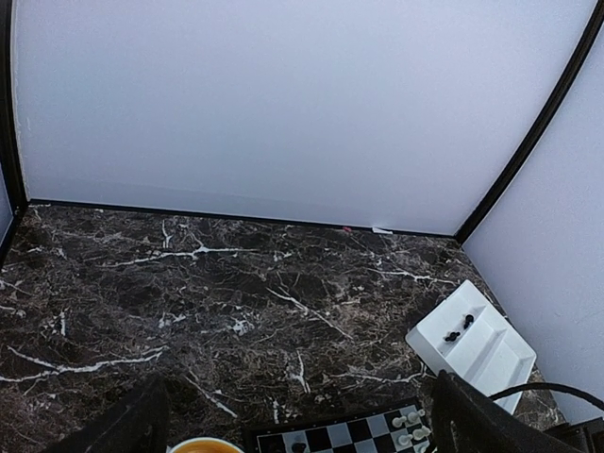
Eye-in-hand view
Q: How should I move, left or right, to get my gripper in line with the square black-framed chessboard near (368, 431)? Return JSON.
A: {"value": "right"}
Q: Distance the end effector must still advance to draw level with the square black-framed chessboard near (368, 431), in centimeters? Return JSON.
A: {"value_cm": 17.3}
